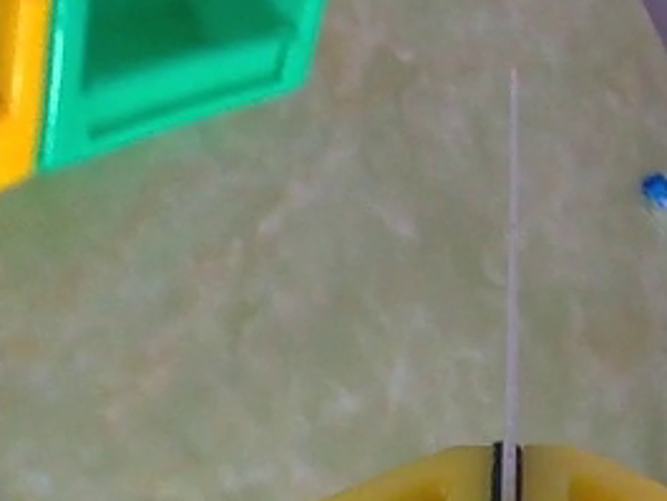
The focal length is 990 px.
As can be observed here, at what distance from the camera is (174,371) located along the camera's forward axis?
37.4 centimetres

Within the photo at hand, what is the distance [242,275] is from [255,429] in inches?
2.30

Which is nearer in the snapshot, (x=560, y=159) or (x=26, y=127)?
(x=26, y=127)

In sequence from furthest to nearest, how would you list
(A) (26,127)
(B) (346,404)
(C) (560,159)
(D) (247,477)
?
(C) (560,159) → (B) (346,404) → (D) (247,477) → (A) (26,127)

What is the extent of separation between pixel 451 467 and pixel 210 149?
1.083ft

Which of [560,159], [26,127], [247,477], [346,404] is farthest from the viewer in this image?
[560,159]

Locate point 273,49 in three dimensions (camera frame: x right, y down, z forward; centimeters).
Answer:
(-2.3, -7.8, 38.3)

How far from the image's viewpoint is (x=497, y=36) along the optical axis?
21.68 inches

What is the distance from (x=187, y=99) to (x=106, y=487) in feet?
0.433

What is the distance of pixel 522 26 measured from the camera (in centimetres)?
57.0

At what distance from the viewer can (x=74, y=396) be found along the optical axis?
34.8cm

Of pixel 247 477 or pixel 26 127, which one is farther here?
pixel 247 477

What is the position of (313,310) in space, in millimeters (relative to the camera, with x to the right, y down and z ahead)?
(-7, 24, 419)

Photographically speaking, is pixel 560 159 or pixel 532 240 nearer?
pixel 532 240

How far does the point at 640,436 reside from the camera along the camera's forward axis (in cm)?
53.6

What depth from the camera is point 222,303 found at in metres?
0.392

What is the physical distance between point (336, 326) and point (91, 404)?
0.109 meters

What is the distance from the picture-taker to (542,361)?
19.76 inches

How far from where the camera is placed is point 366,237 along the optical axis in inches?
17.61

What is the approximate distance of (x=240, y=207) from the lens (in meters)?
0.408

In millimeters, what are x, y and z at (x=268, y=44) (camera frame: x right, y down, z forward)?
(-24, -79, 378)
